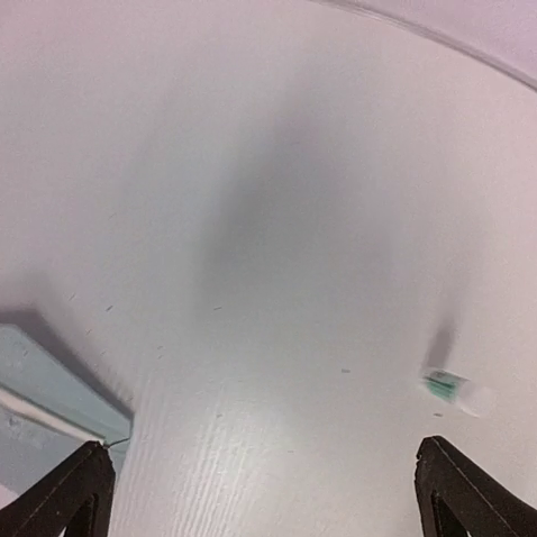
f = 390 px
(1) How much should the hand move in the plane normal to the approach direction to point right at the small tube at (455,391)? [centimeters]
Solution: Right: 12.6 centimetres, then down: 8.2 centimetres.
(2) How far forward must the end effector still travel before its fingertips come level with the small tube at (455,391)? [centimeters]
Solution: Approx. 10.4 centimetres.
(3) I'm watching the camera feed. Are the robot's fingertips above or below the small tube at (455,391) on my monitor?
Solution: Below.
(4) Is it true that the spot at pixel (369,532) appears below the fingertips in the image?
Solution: Yes.
